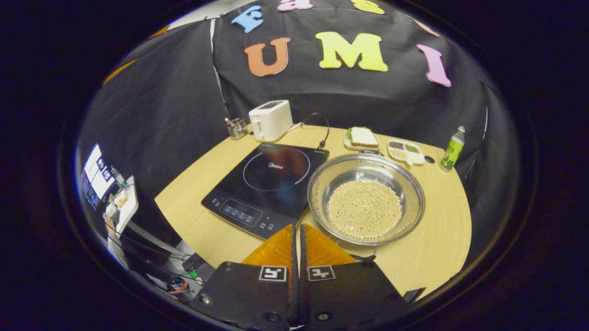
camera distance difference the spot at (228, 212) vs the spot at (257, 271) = 239 mm
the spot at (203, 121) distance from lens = 769 mm
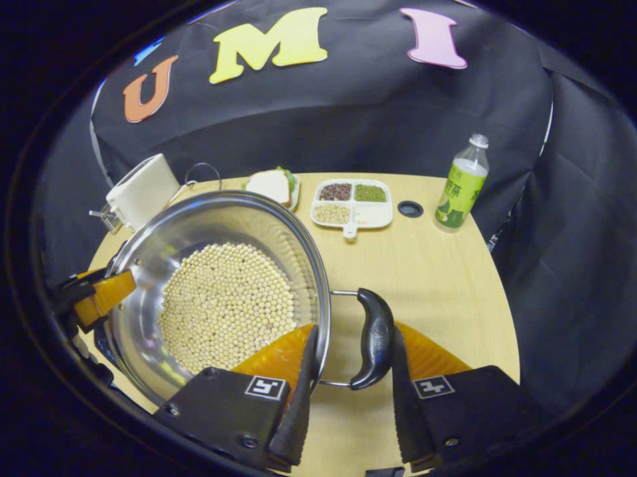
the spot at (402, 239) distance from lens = 364 mm
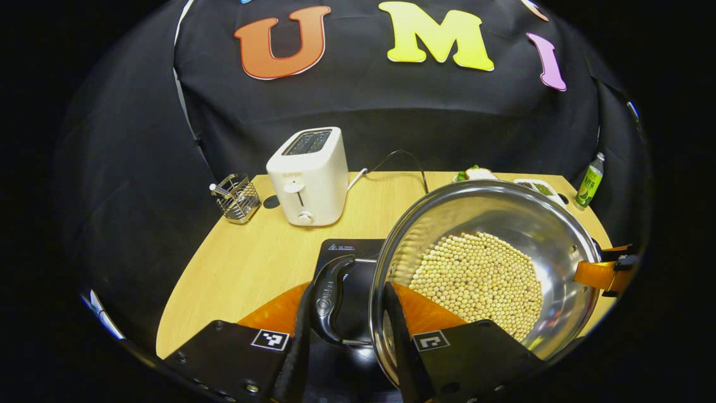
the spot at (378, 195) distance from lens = 467 mm
